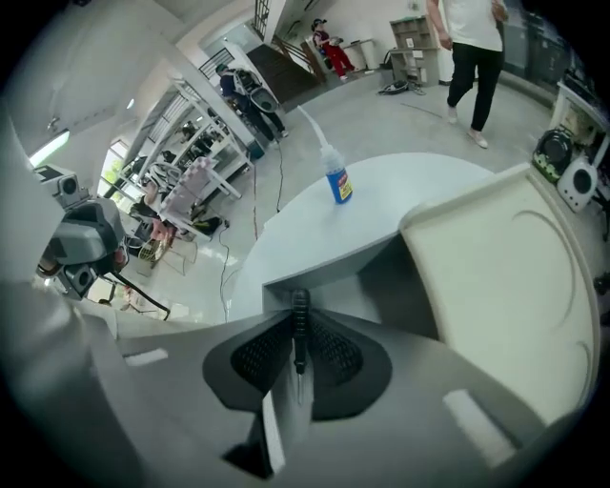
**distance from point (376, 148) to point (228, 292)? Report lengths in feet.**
approx. 7.2 ft

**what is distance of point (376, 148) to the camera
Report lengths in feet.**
approx. 4.3 ft

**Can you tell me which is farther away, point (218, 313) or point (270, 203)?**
point (270, 203)

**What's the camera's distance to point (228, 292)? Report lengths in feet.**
approx. 4.5 ft

